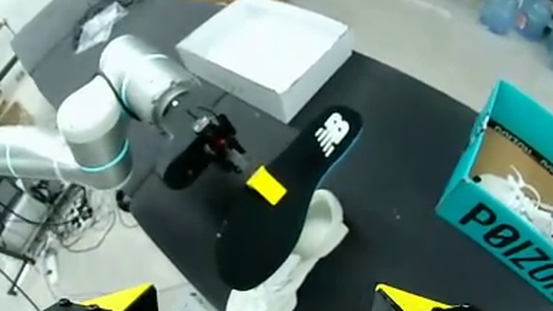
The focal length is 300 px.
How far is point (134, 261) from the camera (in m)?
1.45
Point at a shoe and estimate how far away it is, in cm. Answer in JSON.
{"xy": [519, 196], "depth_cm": 42.6}
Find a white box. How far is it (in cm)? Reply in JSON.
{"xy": [270, 53], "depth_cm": 79.9}
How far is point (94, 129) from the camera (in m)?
0.36
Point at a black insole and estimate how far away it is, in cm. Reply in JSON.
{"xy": [260, 231], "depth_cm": 33.0}
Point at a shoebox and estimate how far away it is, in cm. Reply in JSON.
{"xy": [516, 136], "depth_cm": 52.8}
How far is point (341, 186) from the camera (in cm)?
60.2
